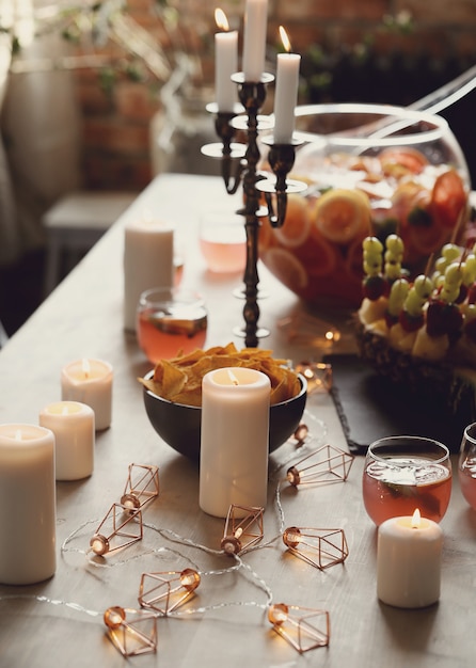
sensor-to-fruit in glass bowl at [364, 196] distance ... 6.6 ft
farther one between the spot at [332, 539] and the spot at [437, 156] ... the spot at [437, 156]
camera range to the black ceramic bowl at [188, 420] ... 5.3 ft
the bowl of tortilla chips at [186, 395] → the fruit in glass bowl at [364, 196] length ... 1.7 ft
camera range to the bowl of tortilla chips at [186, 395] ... 5.3 ft
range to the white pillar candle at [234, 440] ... 5.0 ft
